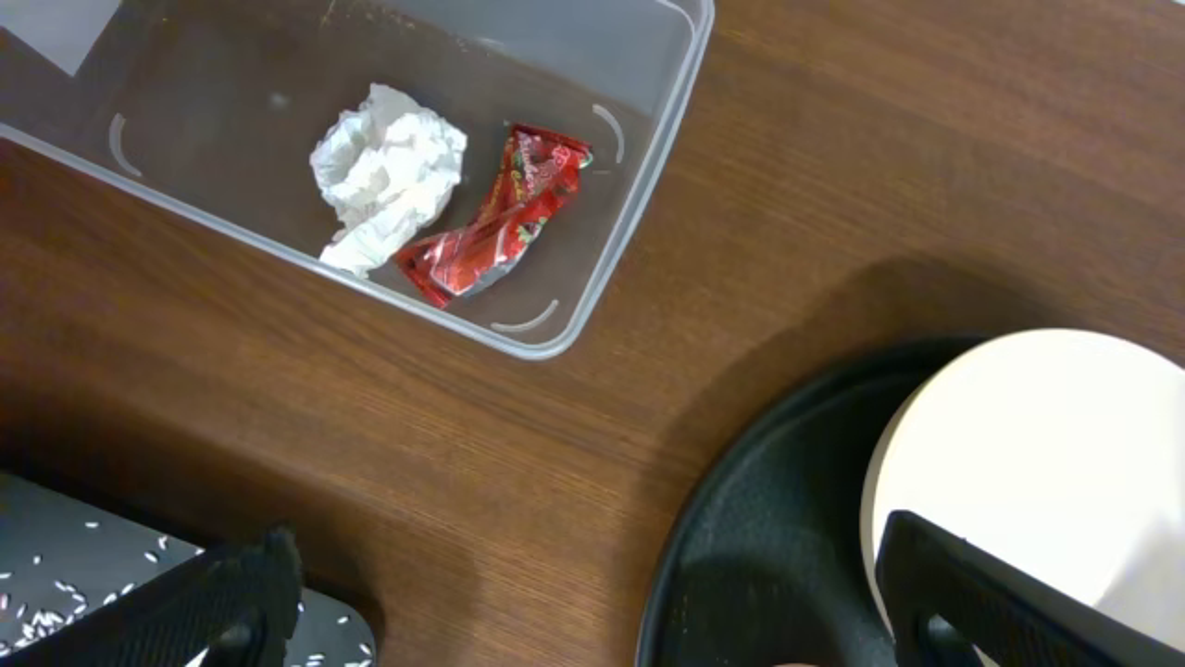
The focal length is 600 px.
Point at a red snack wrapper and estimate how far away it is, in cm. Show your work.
Pixel: (454, 262)
Edge pixels: (423, 294), (567, 138)
Size in the image = sqrt((567 - 423)^2 + (294 - 138)^2) = 212 px
Real size: about 11.2 cm
Depth = focal length * real size / size in the image = 600 * 11.2 / 212 = 31.7 cm
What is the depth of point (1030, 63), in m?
0.378
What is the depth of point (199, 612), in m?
0.072
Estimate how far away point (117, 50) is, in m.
0.343
